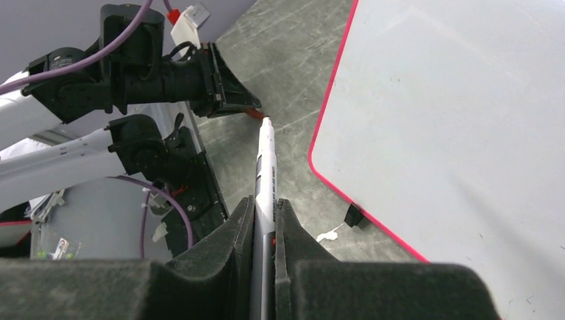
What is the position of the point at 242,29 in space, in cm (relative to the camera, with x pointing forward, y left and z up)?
(66.6, 8.4, 27.1)

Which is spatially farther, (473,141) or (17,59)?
(17,59)

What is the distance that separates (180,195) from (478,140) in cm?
46.3

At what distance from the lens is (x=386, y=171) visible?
0.334 metres

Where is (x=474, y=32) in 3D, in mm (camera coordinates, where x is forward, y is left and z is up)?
(255, -153, 101)

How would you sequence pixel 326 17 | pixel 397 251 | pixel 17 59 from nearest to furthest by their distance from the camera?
pixel 397 251
pixel 326 17
pixel 17 59

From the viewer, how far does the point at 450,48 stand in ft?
0.888

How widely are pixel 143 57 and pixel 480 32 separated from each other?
1.154 ft

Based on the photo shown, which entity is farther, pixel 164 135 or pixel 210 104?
pixel 164 135

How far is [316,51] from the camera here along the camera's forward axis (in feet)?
1.741

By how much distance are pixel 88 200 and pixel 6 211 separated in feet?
1.486

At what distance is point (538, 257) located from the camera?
0.240 m

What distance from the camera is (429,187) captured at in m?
0.300

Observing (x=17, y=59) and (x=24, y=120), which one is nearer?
(x=24, y=120)

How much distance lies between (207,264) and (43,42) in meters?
0.732

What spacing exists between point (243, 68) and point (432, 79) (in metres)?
0.407

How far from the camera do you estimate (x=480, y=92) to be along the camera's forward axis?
257 mm

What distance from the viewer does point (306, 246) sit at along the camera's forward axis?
3.52 inches

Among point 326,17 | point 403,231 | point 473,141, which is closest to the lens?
point 473,141

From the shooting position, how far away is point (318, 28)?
549 mm

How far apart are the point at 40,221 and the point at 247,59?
0.699 m

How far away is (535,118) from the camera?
0.760ft

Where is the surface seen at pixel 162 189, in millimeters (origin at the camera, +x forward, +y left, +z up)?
(578, 220, -54)
